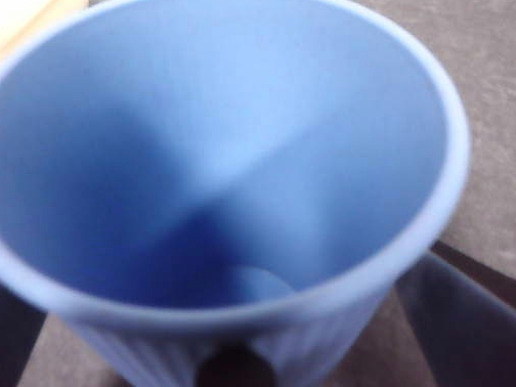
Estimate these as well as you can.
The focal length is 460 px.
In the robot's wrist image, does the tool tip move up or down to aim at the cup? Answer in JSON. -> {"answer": "up"}
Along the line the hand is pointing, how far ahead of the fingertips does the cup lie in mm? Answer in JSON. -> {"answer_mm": 11}
